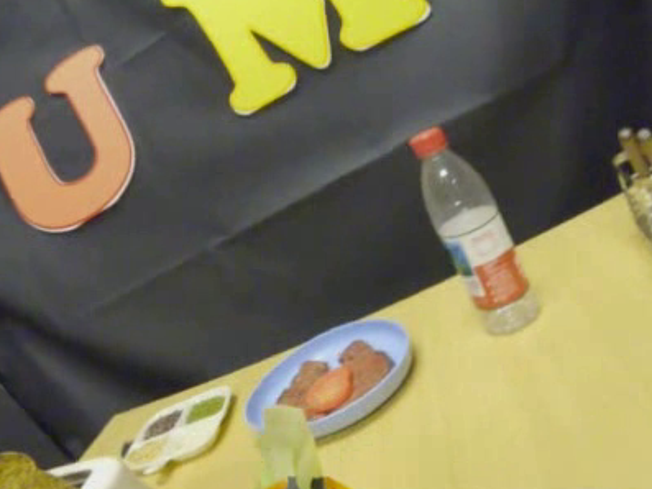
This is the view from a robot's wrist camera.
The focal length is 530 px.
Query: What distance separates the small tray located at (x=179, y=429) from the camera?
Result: 621 mm
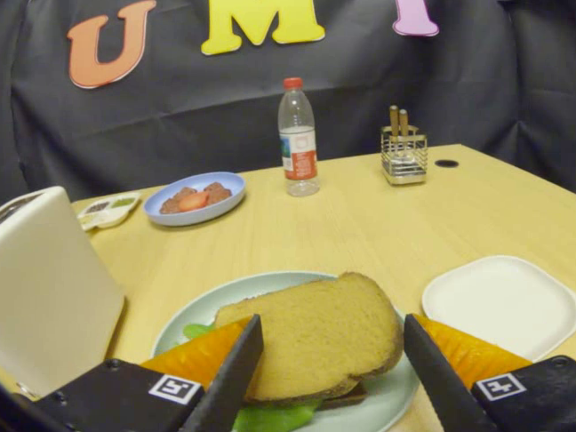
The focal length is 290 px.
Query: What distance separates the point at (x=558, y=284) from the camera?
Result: 175 mm
